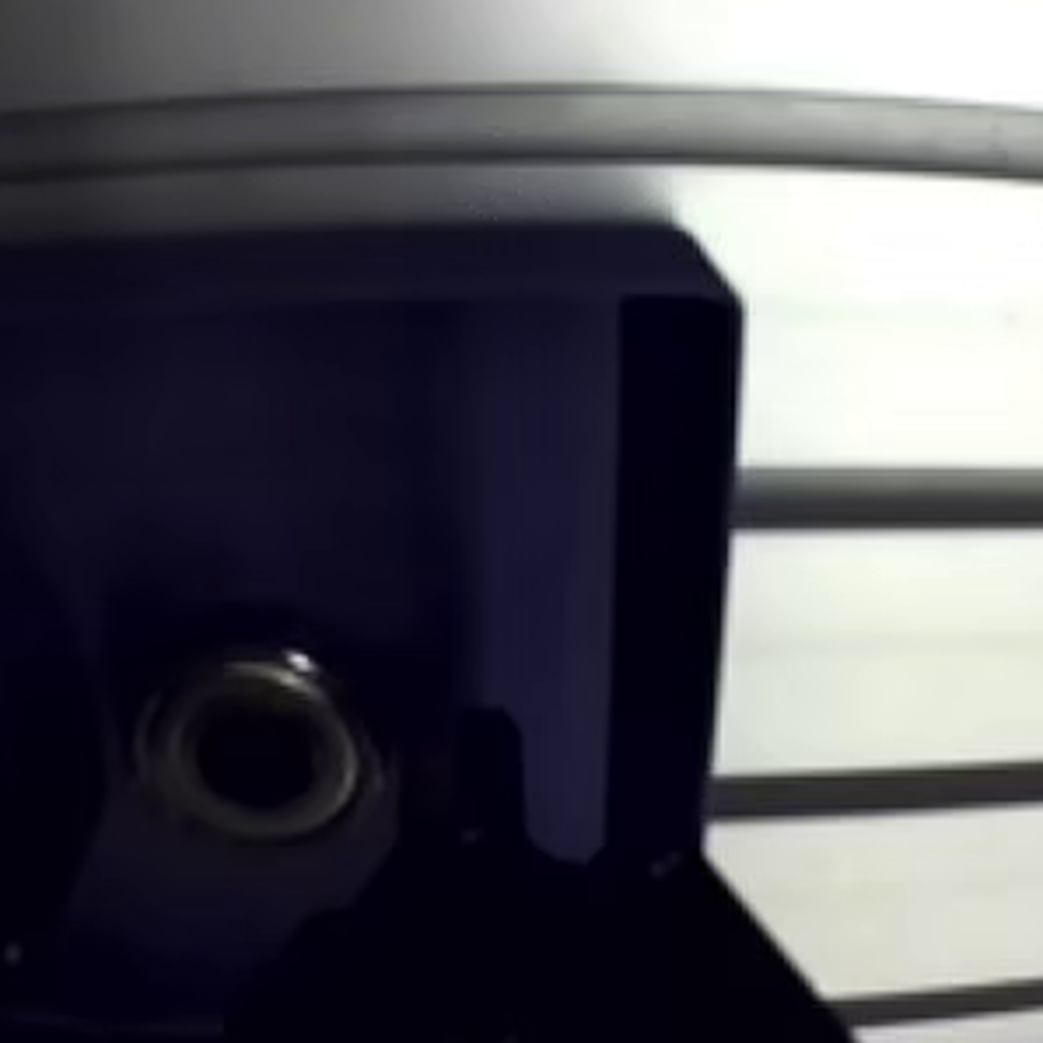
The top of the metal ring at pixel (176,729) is 1.9 centimetres above the work surface.
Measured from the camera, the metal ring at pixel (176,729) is 17.3 centimetres away.
